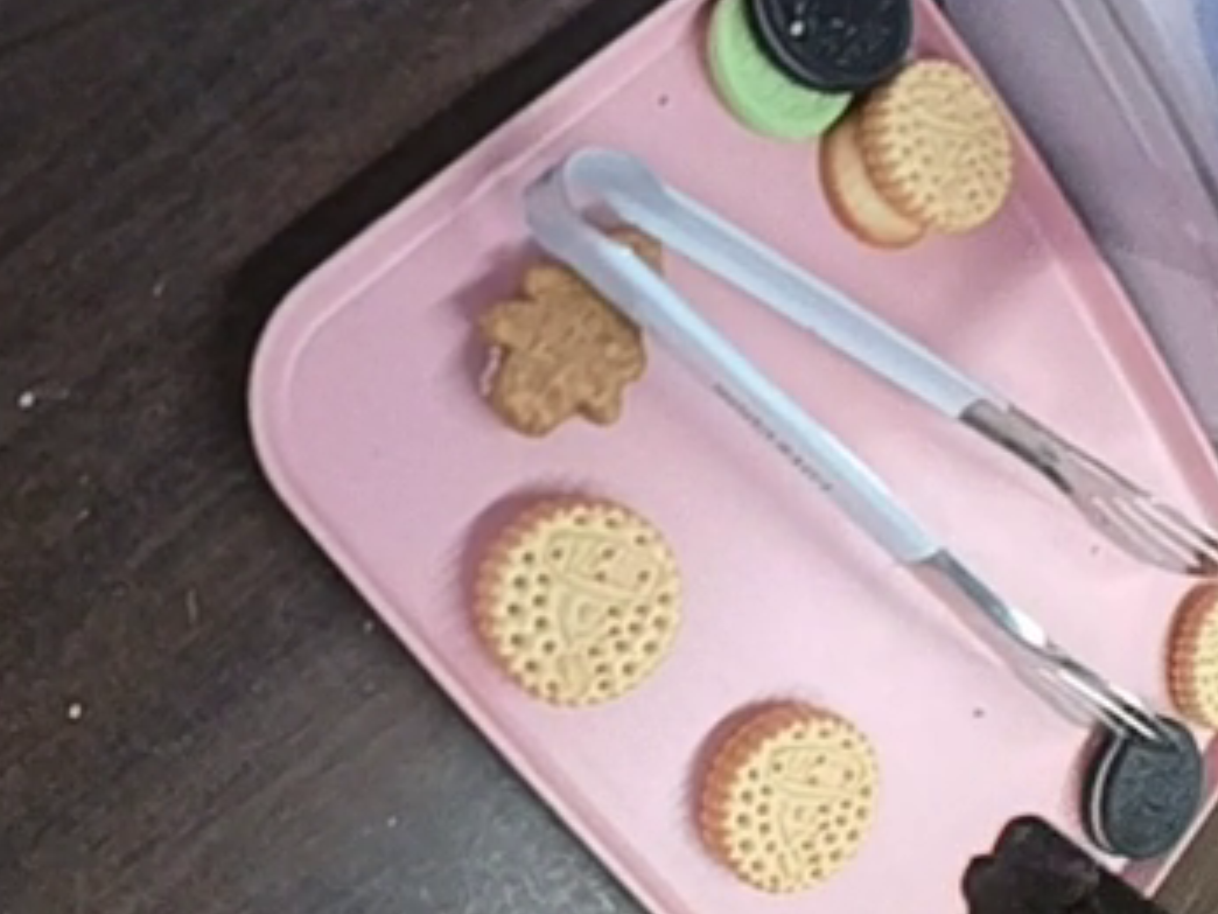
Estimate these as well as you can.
Q1. Reading the image line by line, starting at the top like a page of text, which of the golden cookie located at (582, 586) or the black cookie located at (831, 8) comes earlier?
A1. The black cookie

Q2. Treating the picture as a map oriented with north at the top, which is further south: the golden cookie located at (582, 586) or the black cookie located at (831, 8)?
A2. The golden cookie

Q3. Reading the image from left to right, which do you come to first, the golden cookie located at (582, 586) or the black cookie located at (831, 8)?
A3. The golden cookie

Q4. Suppose the black cookie located at (831, 8) and the golden cookie located at (582, 586) trade spots. Would the black cookie located at (831, 8) then be the one farther right in the image?
A4. No

